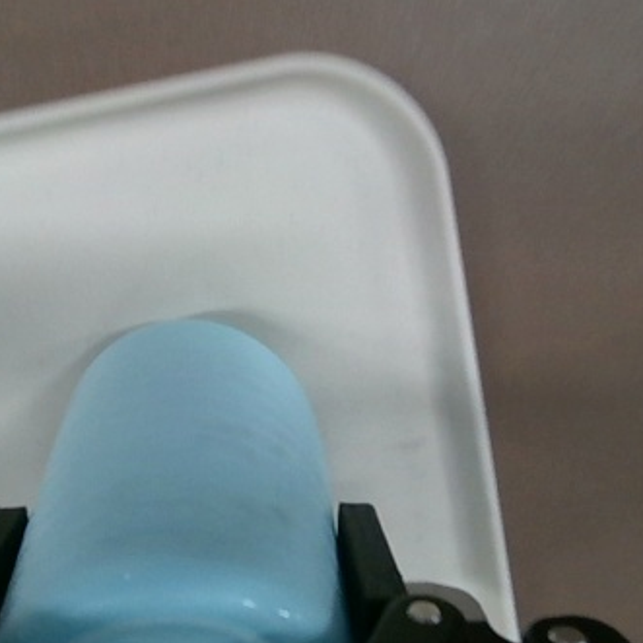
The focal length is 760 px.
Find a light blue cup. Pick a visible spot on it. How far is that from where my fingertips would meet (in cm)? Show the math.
Where the fingertips would meet: pixel (184, 537), depth: about 16.4 cm
Light blue cup: pixel (175, 583), depth: about 11.0 cm
Ahead = object depth - fingertip depth = 11.0 - 16.4 = -5.4 cm
Right of the fingertips: about 0.2 cm
Down from the fingertips: about -1.4 cm
Total distance = sqrt(ahead^2 + right^2 + down^2) = sqrt((-5.4)^2 + 0.2^2 + (-1.4)^2) = 5.6 cm
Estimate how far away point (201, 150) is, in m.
0.185
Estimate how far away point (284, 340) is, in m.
0.193
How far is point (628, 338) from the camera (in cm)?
19.8
